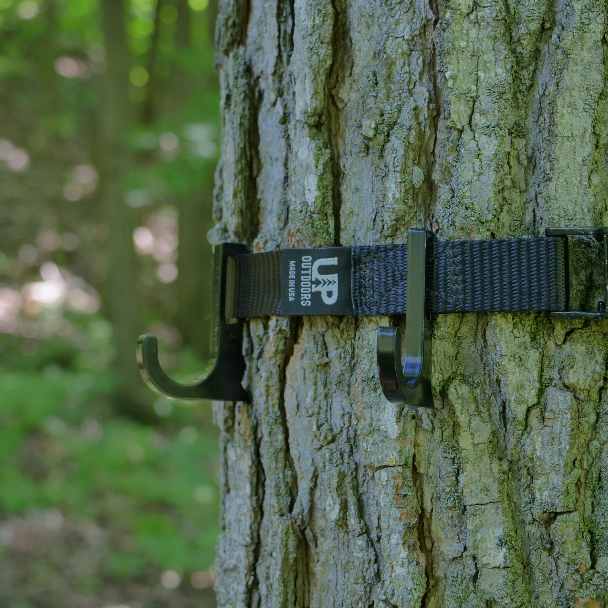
The range from the camera to the webbing strap at (388, 278) is 35.2 cm.
For the black label tag, the width is 2.6 cm.
From the image, the width of the webbing strap at (388, 278) is estimated at 2.3 cm.
From the viewpoint of this photo, the black label tag is 36.5 cm away.
